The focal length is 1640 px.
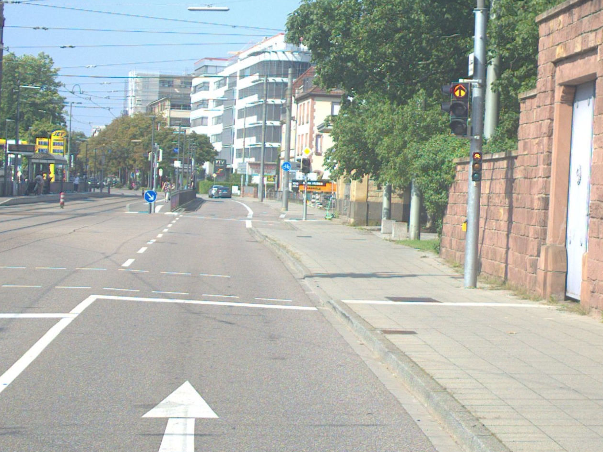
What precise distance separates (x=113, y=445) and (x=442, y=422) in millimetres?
2416

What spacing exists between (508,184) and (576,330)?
1102 centimetres

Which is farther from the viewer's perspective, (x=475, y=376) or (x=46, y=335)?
(x=46, y=335)

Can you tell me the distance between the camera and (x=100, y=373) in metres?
12.9

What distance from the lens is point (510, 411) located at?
1034 cm

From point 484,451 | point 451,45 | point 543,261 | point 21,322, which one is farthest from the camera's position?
point 451,45

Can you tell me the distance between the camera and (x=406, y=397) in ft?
38.8

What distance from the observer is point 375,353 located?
15023 mm

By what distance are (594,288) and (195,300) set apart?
16.2 feet

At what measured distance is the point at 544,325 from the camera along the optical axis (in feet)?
56.2

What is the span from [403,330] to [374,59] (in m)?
20.3

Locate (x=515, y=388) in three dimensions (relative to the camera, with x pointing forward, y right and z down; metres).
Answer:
(11.51, 1.50, 1.13)

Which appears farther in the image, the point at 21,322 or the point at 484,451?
the point at 21,322

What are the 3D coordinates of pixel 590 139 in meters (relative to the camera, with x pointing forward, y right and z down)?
(21.91, 3.86, -1.15)

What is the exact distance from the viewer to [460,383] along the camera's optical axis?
11.8 m

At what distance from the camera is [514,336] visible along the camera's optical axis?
1569 cm

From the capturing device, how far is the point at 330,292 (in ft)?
78.5

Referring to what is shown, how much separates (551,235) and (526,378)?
34.6ft

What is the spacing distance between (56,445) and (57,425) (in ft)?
2.78

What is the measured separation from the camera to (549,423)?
9.92 metres

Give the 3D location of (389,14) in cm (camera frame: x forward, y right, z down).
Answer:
(3580, 192, -458)

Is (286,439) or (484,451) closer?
(484,451)

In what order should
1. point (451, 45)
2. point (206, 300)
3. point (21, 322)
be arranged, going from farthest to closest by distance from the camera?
point (451, 45), point (206, 300), point (21, 322)
